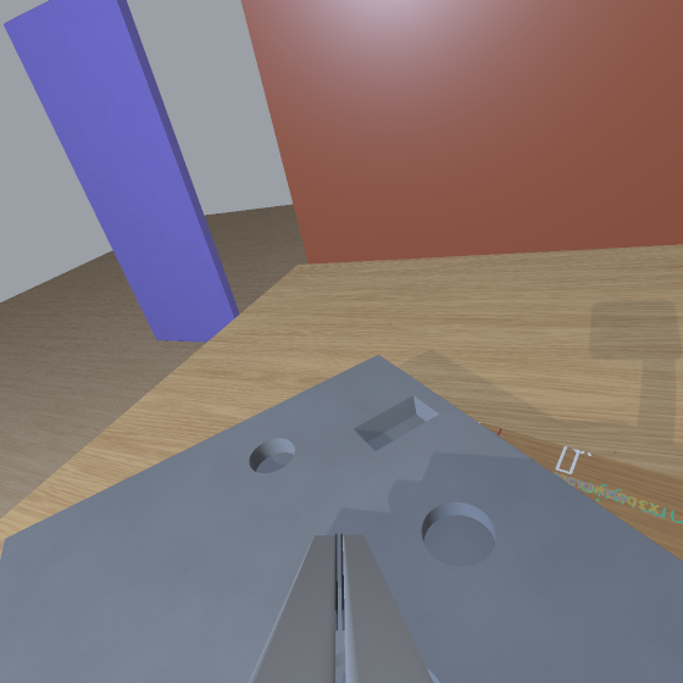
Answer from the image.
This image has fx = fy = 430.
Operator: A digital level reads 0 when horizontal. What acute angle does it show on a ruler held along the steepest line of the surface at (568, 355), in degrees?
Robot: 0
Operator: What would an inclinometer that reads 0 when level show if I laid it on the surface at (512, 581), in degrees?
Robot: 0
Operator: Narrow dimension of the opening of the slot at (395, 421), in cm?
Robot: 2
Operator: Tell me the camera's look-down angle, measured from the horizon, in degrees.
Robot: 29
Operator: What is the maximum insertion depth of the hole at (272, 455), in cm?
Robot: 1
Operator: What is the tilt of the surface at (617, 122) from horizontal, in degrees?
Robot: 90
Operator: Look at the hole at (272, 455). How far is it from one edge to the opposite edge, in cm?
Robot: 2
